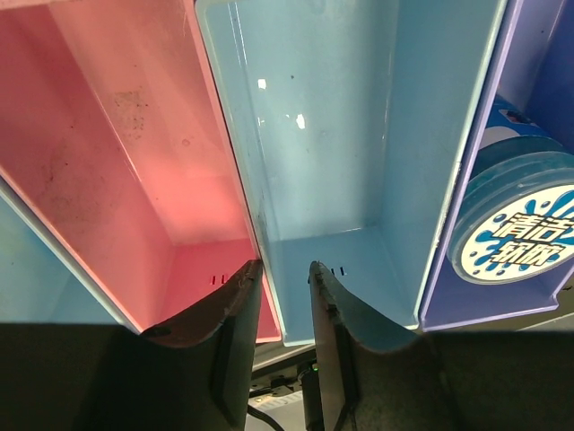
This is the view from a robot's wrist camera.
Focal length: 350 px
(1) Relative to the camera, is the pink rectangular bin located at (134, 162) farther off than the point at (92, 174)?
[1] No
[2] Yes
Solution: [2] Yes
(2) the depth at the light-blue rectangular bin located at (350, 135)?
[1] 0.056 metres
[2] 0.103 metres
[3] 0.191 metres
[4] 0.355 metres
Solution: [3] 0.191 metres
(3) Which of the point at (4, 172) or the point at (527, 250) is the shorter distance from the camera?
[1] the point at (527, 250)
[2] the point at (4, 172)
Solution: [2] the point at (4, 172)
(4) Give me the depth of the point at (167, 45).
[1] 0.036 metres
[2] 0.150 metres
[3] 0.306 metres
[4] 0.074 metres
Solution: [2] 0.150 metres
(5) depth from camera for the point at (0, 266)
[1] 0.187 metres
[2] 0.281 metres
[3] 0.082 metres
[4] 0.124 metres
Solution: [1] 0.187 metres
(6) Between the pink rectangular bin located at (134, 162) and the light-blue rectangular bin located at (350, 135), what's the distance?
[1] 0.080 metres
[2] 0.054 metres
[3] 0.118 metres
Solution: [3] 0.118 metres
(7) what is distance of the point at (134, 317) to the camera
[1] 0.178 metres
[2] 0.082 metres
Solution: [1] 0.178 metres
